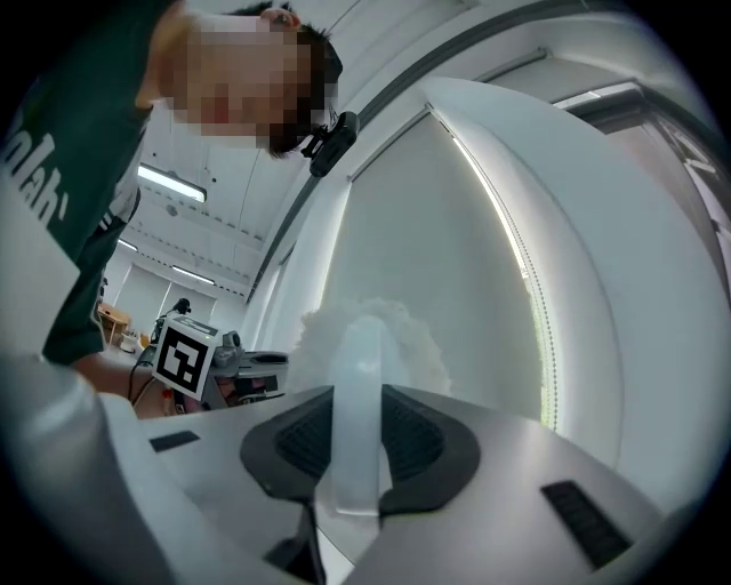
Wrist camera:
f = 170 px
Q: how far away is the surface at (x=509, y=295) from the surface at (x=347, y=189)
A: 123.8 cm.
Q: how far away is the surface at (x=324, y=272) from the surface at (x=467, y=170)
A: 71.4 cm.
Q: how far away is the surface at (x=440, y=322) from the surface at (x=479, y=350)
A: 8.8 cm.
